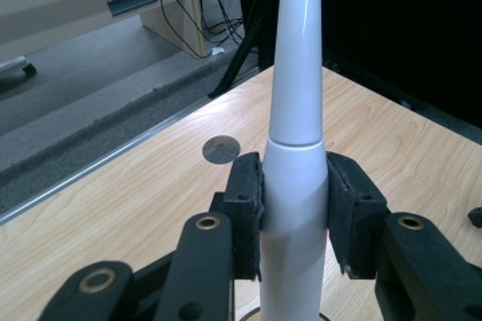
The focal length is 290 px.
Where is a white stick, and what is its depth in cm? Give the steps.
Position in the image: (295, 165)
Endpoints: (264, 159), (326, 161)
Size in pixels = √((326 - 264)² + (161 - 159)²) = 62 px
Physical size ≈ 1.9 cm
Distance from the camera = focal length · physical size / size in pixels = 290 · 1.9 / 62 = 8.9 cm
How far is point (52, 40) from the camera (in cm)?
105.4
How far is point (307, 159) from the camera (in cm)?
8.8
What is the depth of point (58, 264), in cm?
28.4
